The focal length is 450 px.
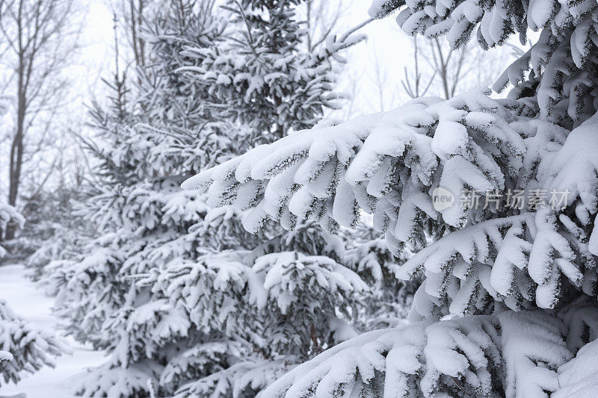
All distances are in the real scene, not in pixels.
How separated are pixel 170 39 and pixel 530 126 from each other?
18.2 feet

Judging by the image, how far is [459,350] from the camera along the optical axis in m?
1.51

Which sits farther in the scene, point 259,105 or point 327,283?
point 259,105

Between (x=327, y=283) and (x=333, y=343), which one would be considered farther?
(x=333, y=343)

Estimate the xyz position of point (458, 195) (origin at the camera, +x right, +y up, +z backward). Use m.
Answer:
(0.46, 0.01, -1.29)

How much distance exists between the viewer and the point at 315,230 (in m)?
4.59

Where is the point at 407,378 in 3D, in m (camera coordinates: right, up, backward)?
(0.35, -0.59, -1.45)

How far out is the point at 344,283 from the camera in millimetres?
3803

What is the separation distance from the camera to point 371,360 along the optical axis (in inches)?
60.1

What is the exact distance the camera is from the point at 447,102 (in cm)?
152

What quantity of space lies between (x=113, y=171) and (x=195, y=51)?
8.82 ft

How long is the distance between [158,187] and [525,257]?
619cm

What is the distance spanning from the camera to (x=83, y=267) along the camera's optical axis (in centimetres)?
586

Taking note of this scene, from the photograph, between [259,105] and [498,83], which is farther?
[259,105]

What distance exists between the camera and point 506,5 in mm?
1577

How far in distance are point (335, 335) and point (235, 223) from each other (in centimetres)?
155

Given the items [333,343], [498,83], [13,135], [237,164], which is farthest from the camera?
[13,135]

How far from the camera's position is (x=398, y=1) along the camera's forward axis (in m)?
1.95

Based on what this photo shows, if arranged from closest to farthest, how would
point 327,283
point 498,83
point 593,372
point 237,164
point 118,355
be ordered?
point 593,372, point 237,164, point 498,83, point 327,283, point 118,355

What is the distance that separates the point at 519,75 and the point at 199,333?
18.1 feet

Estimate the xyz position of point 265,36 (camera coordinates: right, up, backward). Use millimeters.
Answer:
(-368, 1797, -4945)

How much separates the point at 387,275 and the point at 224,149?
7.96ft

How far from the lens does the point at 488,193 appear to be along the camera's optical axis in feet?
4.91
